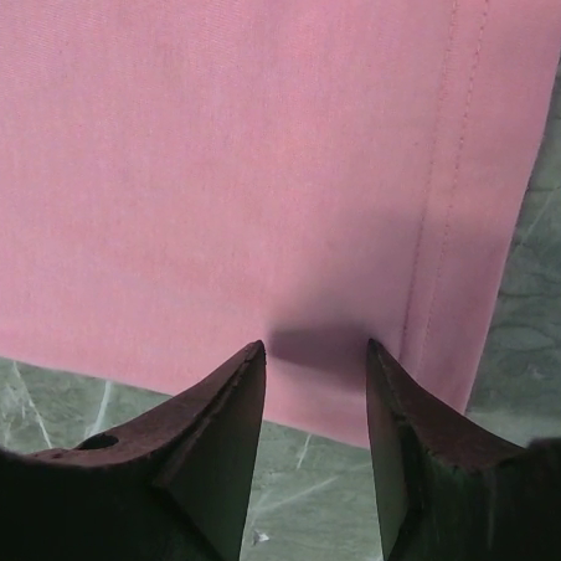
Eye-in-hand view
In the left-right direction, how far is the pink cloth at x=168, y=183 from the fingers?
4.1 centimeters left

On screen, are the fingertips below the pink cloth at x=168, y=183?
yes

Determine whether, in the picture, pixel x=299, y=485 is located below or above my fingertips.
below

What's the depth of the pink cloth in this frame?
13.7 centimeters

